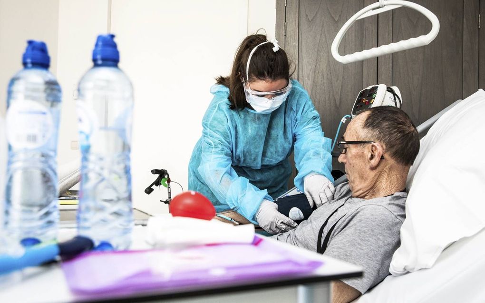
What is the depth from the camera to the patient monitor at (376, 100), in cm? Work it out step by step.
Opposite edges: (351, 110), (402, 100)
Physical size across the line of sight ≈ 22.9 cm
Size in the image = √((402 - 351)² + (110 - 100)²) = 52 px
Focal length ≈ 420 px
Depth = focal length × physical size / size in the image = 420 × 22.9 / 52 = 185.0 cm
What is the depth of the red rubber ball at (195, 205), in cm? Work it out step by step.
Opposite edges: (169, 206), (215, 211)
Physical size across the line of sight ≈ 8.8 cm
Size in the image = √((215 - 169)² + (211 - 206)²) = 46 px
Depth = focal length × physical size / size in the image = 420 × 8.8 / 46 = 80.3 cm
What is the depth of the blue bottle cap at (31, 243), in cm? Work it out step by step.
Opposite edges: (20, 244), (40, 240)
Physical size across the line of sight ≈ 2.6 cm
Size in the image = √((40 - 20)² + (244 - 240)²) = 20 px
Depth = focal length × physical size / size in the image = 420 × 2.6 / 20 = 54.6 cm
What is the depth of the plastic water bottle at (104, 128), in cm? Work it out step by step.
Opposite edges: (106, 33), (106, 248)
Physical size across the line of sight ≈ 31.4 cm
Size in the image = 248 - 33 = 215 px
Depth = focal length × physical size / size in the image = 420 × 31.4 / 215 = 61.3 cm
